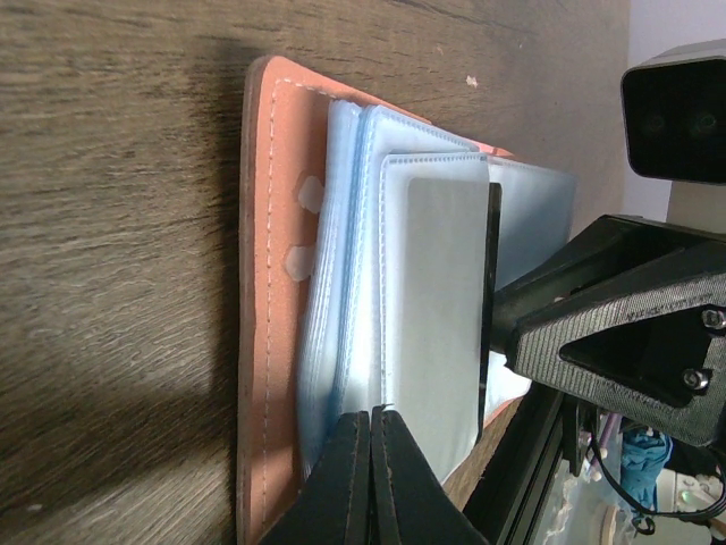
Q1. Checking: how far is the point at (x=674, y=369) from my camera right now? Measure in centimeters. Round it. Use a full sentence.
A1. The z-distance from the camera to the point at (x=674, y=369) is 15cm.

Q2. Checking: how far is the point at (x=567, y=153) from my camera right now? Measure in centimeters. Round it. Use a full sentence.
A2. The z-distance from the camera to the point at (x=567, y=153) is 28cm.

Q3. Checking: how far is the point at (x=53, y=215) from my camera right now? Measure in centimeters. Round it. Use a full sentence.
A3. The z-distance from the camera to the point at (x=53, y=215) is 5cm.

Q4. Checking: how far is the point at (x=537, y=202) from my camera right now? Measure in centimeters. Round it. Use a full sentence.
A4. The z-distance from the camera to the point at (x=537, y=202) is 17cm.

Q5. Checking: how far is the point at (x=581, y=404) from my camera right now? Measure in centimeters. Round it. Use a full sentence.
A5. The z-distance from the camera to the point at (x=581, y=404) is 32cm.

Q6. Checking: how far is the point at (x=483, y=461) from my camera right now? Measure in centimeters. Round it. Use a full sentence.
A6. The z-distance from the camera to the point at (x=483, y=461) is 19cm.

